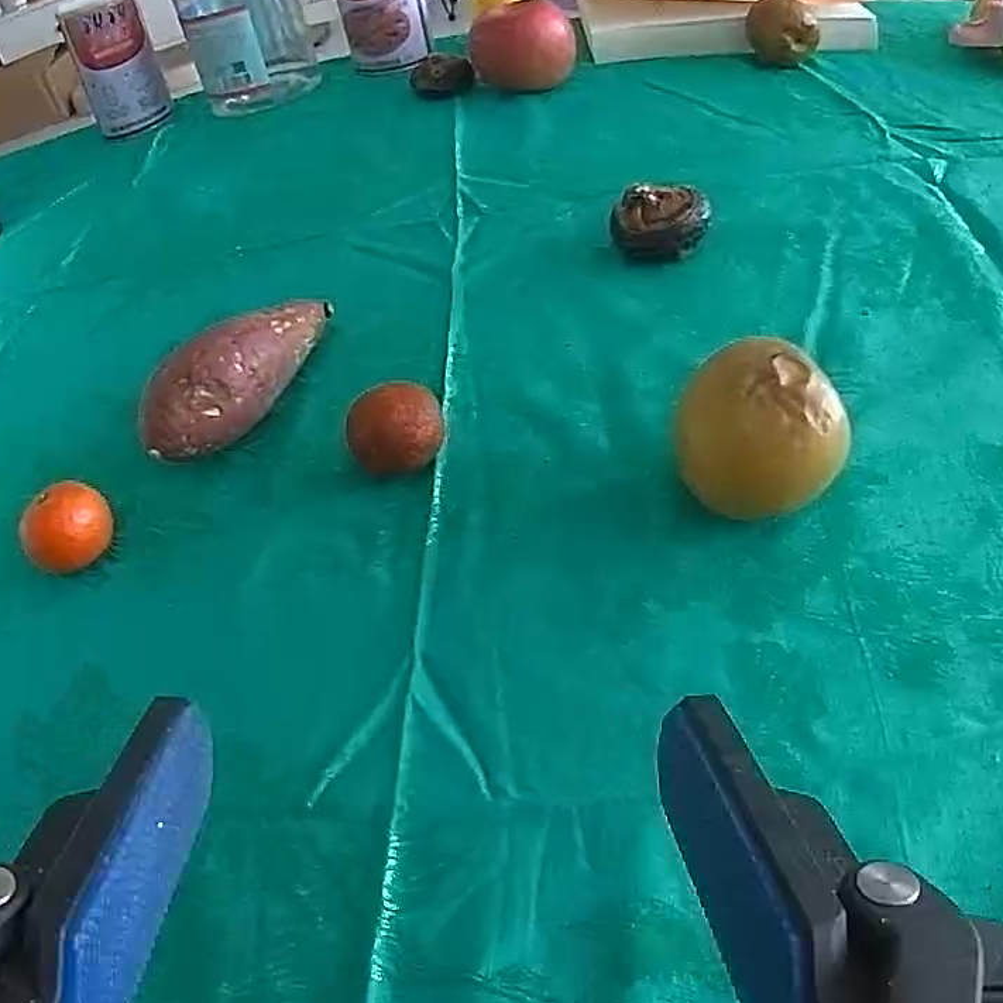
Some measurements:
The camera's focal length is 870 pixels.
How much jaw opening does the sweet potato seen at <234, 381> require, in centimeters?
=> Roughly 3.9 cm.
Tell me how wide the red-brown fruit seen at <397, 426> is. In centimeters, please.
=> 3.2 cm or so.
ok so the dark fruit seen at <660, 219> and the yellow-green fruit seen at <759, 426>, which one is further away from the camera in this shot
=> The dark fruit, I'd say.
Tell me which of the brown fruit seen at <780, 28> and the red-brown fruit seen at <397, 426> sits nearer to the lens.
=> The red-brown fruit is the nearer one.
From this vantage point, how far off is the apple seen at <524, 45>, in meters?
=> It's roughly 0.477 m from the lens.
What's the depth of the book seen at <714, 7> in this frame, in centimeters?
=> It's about 50.5 cm away.
